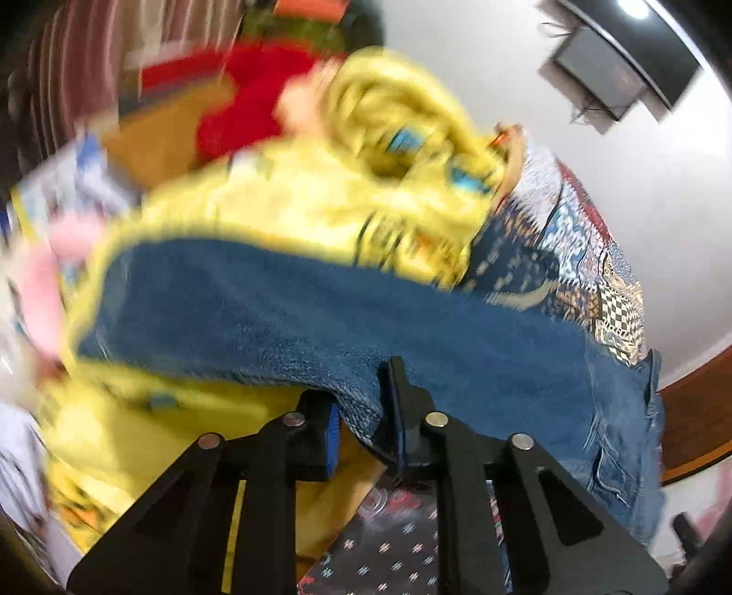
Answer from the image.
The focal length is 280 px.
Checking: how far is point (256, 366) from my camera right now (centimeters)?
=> Around 10.4 centimeters
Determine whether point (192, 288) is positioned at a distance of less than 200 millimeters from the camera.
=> Yep
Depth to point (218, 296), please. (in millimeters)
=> Around 127 millimeters
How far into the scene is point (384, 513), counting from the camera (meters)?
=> Around 0.125 meters
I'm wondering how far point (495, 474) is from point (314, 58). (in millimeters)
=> Around 358 millimeters
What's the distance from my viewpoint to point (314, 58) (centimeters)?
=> Around 22.0 centimeters
